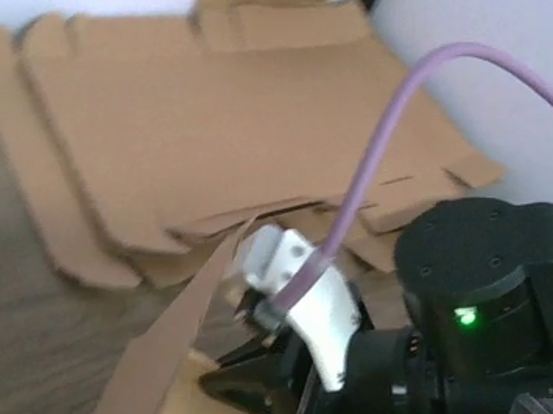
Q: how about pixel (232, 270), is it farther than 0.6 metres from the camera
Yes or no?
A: No.
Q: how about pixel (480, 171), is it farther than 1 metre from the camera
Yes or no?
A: No.
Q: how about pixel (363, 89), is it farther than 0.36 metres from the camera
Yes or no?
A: Yes.
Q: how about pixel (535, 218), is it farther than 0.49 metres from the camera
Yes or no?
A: No.
